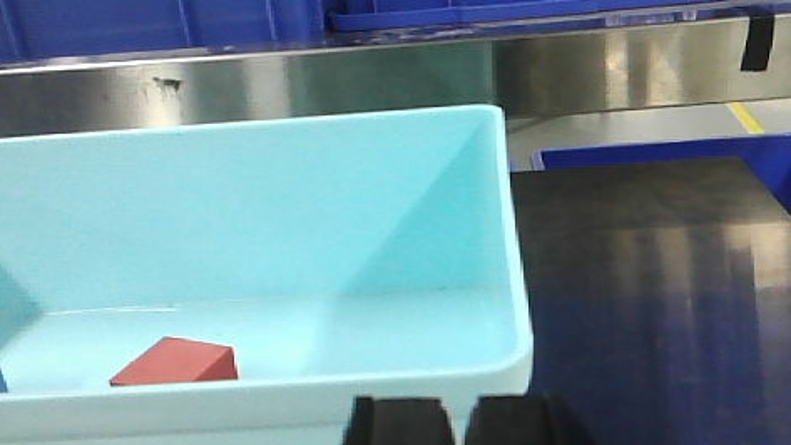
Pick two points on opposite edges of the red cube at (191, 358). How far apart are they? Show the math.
True size: about 4.2 cm
Edge pixels: (130, 363), (235, 356)
Size in pixels = sqrt((235 - 130)^2 + (363 - 356)^2) = 105 px
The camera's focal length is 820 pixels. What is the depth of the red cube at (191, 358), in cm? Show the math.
Distance = focal length * true size / size in pixels = 820 * 4.2 / 105 = 32.8 cm
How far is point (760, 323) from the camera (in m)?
0.406
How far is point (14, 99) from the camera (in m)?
0.596
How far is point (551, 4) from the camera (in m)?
0.715
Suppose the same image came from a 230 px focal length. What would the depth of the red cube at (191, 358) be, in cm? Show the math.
Distance = focal length * true size / size in pixels = 230 * 4.2 / 105 = 9.2 cm
